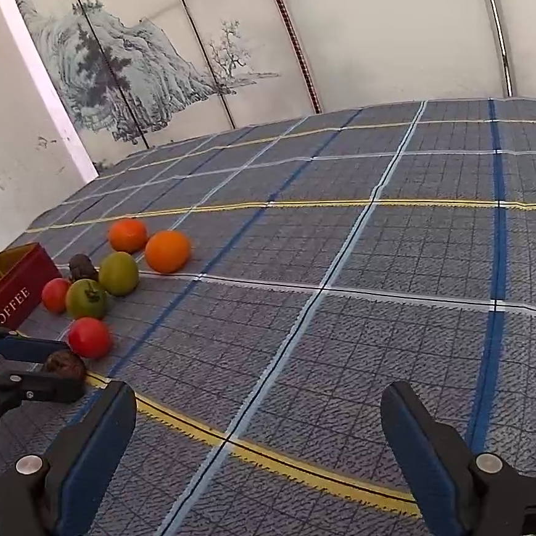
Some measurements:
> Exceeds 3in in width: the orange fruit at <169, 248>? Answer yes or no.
No
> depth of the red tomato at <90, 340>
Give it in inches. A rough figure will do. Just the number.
9
